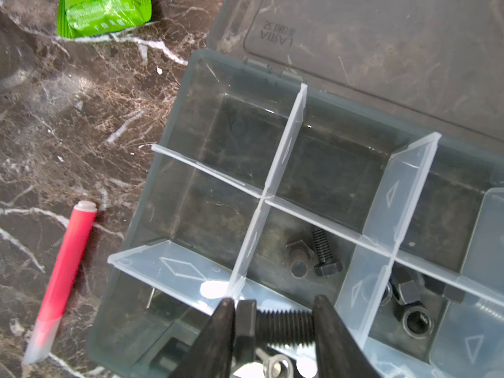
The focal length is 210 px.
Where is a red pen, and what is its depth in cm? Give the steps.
Pixel: (63, 278)
Opposite edges: (34, 362), (88, 201)
Apparent size = sqrt((88 - 34)^2 + (362 - 201)^2) = 170 px
Physical size ≈ 13.7 cm
Depth = focal length * physical size / apparent size = 210 * 13.7 / 170 = 16.9 cm
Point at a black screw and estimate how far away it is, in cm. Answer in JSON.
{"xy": [283, 327], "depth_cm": 8.8}
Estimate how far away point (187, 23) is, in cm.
18.9
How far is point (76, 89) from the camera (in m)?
0.199
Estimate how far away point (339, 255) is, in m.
0.164
